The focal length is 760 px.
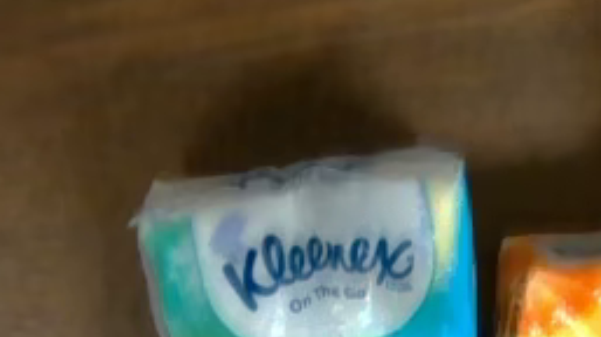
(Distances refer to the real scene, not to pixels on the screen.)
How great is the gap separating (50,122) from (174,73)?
0.077 ft

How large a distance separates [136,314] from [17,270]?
2.3 cm

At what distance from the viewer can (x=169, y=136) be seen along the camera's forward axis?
5.49 inches

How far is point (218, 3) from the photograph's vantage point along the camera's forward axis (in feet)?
0.448

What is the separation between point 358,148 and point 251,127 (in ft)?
0.065

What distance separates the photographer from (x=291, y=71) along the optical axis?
138 mm

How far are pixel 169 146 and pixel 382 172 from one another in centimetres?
4.6

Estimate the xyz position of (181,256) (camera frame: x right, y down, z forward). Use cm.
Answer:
(-1.7, 1.3, 11.1)

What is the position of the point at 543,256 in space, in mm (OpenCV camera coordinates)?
(39, 14, 119)

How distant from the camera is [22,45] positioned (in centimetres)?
13.8

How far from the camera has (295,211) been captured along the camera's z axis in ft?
0.356

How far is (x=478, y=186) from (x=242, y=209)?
0.052m

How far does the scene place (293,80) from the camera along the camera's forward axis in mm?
138

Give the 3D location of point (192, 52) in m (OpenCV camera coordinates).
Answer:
(-0.018, -0.020, 0.138)

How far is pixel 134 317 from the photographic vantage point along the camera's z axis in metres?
0.144

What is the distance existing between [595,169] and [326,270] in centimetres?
6.2

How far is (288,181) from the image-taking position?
0.110m

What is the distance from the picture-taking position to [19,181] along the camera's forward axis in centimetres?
14.0
